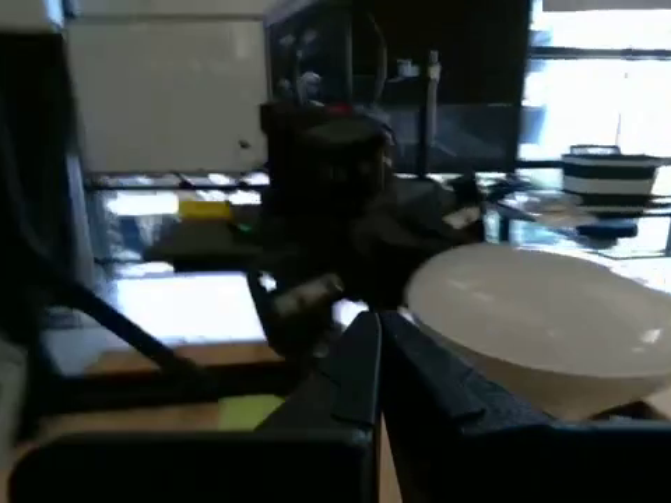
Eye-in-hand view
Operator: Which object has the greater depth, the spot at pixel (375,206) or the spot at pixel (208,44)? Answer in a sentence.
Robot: Between the spot at pixel (375,206) and the spot at pixel (208,44), the greater distance from the camera belongs to the spot at pixel (208,44).
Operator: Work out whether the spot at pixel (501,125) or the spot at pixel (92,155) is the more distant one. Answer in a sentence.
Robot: Comparing the spot at pixel (501,125) with the spot at pixel (92,155), the object at greater depth is the spot at pixel (501,125).
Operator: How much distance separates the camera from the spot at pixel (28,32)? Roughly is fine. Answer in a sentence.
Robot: The range from the camera to the spot at pixel (28,32) is 2.4 meters.
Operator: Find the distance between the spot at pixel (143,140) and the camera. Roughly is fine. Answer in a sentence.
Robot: From the lens, the spot at pixel (143,140) is about 2.7 meters away.
